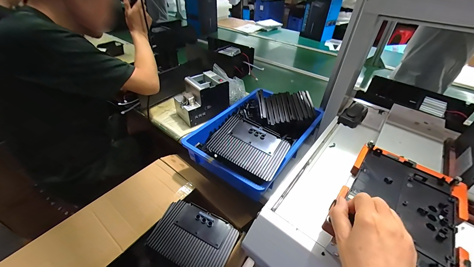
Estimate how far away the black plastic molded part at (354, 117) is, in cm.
59.3
